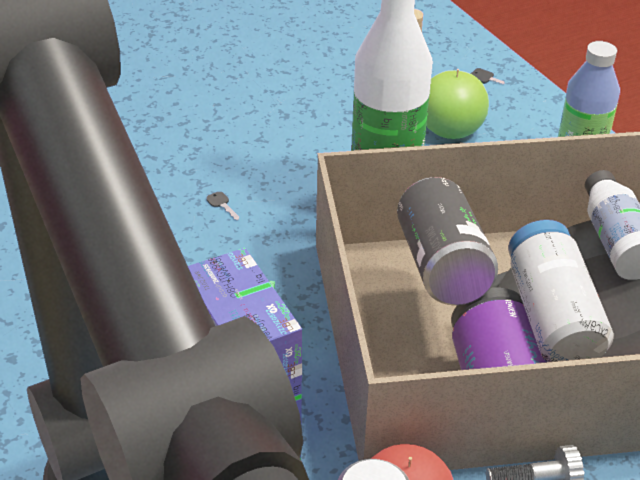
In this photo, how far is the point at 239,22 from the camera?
148.4 cm

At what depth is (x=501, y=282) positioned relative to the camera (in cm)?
107.1

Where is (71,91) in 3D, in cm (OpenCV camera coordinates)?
(-13.4, -8.0, 58.6)

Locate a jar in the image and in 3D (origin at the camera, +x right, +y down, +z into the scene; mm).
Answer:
(558, 293), at (197, 44, 897)

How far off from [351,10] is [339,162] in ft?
1.682

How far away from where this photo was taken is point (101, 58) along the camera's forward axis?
2.028ft

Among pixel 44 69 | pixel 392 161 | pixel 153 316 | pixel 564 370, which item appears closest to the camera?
pixel 153 316

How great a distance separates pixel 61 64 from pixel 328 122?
28.86 inches

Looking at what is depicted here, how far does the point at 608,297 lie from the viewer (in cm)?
101.2

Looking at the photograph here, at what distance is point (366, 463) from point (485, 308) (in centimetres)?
23.1

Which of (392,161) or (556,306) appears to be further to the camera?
(392,161)

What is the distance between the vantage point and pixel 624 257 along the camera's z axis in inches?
39.07

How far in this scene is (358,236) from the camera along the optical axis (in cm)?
113.2

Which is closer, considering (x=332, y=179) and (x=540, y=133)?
(x=332, y=179)

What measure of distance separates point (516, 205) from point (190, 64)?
49.7 cm

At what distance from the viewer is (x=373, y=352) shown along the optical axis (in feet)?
3.348

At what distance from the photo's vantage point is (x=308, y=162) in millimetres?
1247

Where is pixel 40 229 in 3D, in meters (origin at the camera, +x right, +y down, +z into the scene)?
(-0.176, -0.007, 0.682)
